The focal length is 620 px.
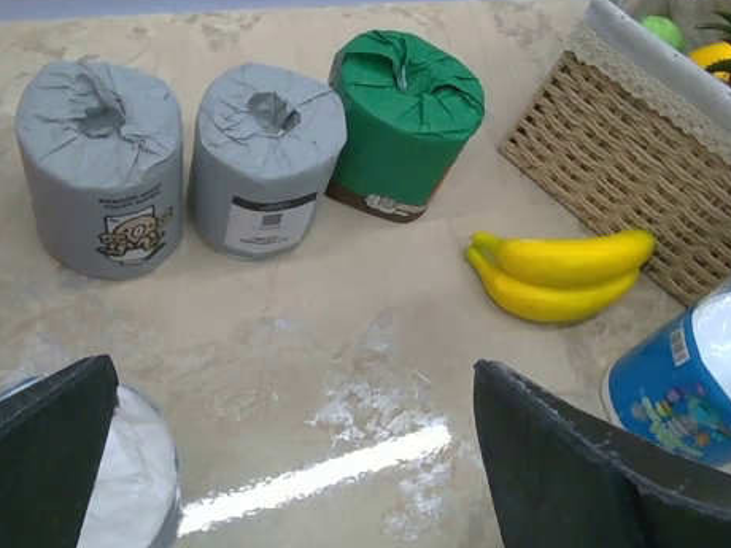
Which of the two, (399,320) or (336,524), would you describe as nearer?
(336,524)

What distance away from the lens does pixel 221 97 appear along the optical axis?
41.2 centimetres

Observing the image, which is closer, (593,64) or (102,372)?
(102,372)

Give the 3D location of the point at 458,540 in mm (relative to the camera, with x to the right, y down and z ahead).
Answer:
(63, 182, 424)

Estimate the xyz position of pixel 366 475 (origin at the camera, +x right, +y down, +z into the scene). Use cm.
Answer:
(0.0, 14.0, 42.9)

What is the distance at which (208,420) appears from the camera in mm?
417

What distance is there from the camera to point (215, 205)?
17.09 inches

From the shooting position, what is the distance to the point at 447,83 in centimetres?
47.5

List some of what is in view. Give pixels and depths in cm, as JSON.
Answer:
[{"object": "green roll", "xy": [404, 123], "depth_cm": 45.6}, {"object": "cartoon label", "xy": [134, 234], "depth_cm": 40.6}, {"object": "wicker fruit basket", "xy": [634, 189], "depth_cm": 55.4}]

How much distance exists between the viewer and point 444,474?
1.461ft

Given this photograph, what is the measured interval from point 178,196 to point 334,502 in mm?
234

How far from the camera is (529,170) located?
2.020 feet

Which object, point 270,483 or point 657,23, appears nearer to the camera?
point 270,483

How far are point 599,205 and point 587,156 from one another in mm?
50

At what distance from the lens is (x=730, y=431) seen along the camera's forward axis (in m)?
0.421

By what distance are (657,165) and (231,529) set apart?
1.432ft

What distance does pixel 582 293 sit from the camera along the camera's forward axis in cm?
51.6

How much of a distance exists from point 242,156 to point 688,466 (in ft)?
1.143
